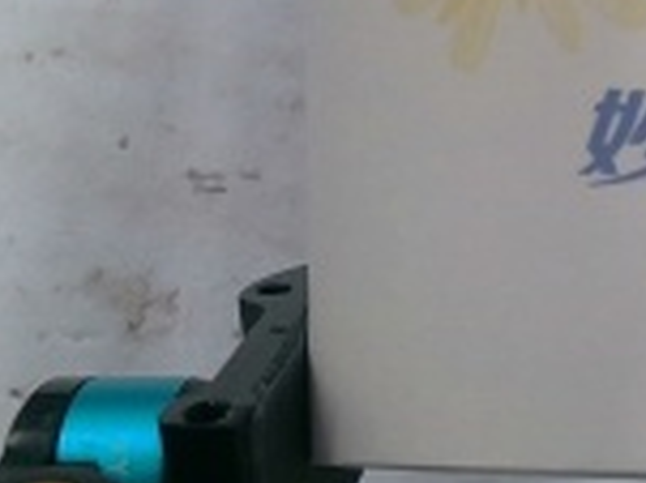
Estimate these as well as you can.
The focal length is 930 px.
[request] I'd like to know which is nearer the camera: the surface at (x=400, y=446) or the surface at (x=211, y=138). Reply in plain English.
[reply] The surface at (x=400, y=446) is closer.
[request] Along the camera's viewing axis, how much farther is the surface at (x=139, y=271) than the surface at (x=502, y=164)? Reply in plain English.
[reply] Estimated 157 millimeters.
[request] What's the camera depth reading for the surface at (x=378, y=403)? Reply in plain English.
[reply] I'd say 61 millimeters.
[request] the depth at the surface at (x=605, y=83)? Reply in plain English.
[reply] Roughly 55 millimeters from the viewpoint.
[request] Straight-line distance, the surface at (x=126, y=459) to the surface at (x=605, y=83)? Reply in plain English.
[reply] The distance is about 45 millimeters.
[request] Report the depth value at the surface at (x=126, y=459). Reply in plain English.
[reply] Around 74 millimeters.
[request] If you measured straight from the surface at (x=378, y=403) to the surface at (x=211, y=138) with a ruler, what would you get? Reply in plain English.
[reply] About 166 millimeters, straight-line.
